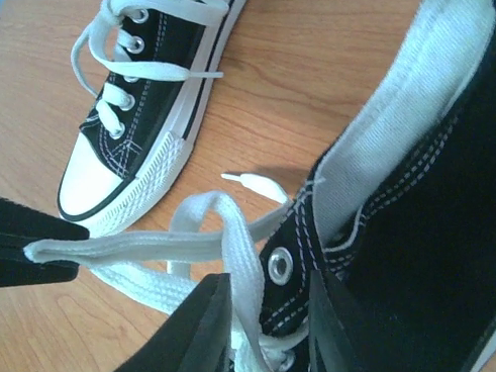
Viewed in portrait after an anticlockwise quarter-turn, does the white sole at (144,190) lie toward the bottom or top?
bottom

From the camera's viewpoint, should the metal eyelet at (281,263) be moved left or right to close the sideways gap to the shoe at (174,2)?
left

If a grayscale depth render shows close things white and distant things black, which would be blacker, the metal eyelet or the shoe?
the shoe

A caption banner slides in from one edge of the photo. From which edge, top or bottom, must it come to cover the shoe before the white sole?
top

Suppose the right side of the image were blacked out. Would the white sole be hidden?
no

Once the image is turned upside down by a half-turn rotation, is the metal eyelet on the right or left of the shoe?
left

